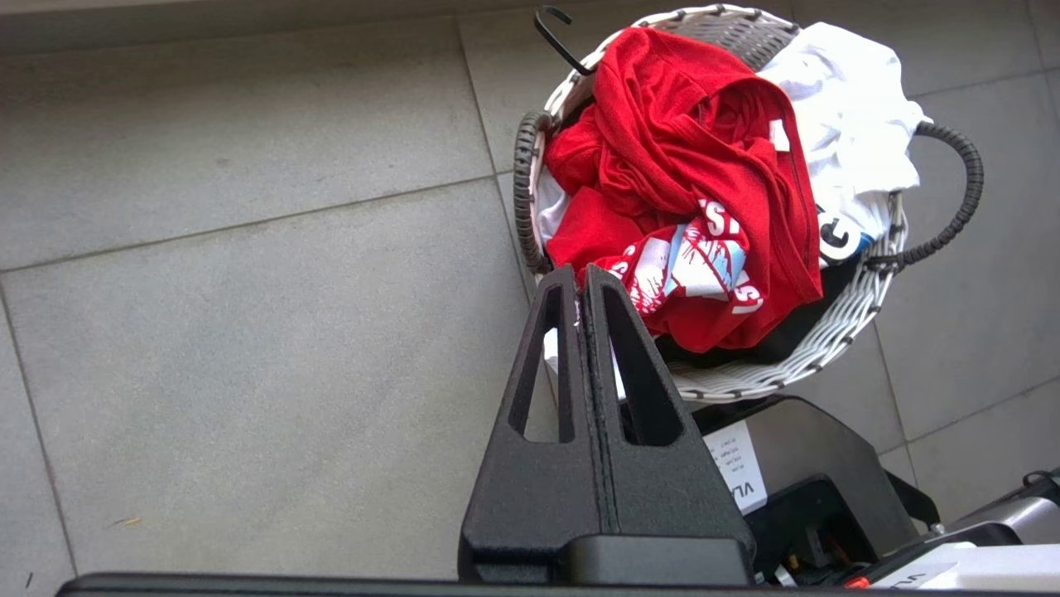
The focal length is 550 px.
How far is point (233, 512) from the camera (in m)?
0.664
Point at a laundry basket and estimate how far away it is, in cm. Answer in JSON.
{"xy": [749, 31], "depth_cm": 51.5}
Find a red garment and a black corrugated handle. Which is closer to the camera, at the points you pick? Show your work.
Red garment: pixel (664, 162), depth: about 42.1 cm
Black corrugated handle: pixel (896, 262), depth: about 52.3 cm
Comparison: 42.1 < 52.3
Closer: red garment
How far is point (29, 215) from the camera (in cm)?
61.5
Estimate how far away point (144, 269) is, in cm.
64.7
